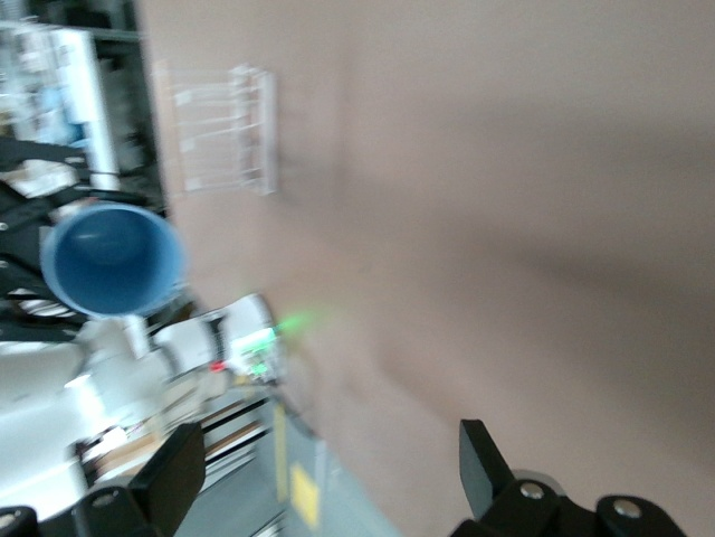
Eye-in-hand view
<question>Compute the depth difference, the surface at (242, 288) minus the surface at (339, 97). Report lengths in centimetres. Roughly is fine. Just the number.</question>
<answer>53</answer>
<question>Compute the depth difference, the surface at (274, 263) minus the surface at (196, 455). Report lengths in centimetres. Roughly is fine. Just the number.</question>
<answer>86</answer>
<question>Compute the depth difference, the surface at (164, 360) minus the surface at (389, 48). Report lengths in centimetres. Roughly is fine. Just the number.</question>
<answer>38</answer>
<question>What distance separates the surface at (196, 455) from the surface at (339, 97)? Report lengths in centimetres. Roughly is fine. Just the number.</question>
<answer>62</answer>
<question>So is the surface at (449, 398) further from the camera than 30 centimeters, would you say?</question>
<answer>Yes.</answer>
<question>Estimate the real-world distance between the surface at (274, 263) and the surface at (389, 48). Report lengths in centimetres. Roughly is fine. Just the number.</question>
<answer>57</answer>
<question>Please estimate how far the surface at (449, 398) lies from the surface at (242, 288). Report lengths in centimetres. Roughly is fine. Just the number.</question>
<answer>73</answer>
